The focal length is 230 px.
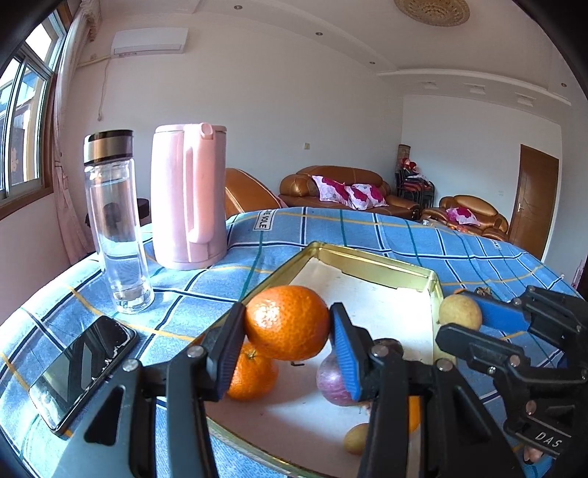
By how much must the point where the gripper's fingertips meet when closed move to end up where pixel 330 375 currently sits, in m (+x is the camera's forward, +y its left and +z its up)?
(0.006, -0.030, -0.051)

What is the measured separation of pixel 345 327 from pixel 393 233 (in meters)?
0.396

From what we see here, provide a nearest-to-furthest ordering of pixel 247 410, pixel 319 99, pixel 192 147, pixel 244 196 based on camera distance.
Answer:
pixel 247 410 < pixel 192 147 < pixel 244 196 < pixel 319 99

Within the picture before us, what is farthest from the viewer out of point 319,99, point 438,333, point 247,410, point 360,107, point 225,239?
point 360,107

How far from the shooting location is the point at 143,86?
1.410m

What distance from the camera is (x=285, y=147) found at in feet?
8.573

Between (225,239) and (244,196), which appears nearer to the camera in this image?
(225,239)

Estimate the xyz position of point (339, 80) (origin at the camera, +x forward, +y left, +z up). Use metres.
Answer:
(2.587, -0.777, 2.555)

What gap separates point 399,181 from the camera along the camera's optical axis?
3.644 metres

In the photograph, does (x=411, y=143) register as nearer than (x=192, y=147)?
No

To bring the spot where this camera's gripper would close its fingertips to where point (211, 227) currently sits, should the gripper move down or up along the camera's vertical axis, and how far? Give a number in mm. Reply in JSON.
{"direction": "up", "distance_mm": 66}

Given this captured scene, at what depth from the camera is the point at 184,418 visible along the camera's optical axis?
0.045 meters

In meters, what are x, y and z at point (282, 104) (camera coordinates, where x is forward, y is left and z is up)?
(2.335, 0.066, 1.805)

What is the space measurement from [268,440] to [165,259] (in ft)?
1.025

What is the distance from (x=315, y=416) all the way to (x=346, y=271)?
234 millimetres

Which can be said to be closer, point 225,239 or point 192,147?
point 192,147

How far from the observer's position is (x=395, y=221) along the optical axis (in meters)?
0.450

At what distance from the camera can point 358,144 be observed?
324.9 centimetres

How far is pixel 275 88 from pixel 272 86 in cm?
4.8

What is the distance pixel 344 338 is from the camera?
87mm

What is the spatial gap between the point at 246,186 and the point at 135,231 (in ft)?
3.710

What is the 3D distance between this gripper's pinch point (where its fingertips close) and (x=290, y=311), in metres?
0.031

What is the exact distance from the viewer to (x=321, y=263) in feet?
1.139

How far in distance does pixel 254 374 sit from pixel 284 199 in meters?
2.533

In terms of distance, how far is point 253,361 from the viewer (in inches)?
5.68

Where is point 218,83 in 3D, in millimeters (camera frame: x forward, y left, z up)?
(1827, 741, 1794)

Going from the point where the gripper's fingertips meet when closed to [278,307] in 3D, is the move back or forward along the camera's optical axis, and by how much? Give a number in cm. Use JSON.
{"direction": "back", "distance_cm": 2.9}
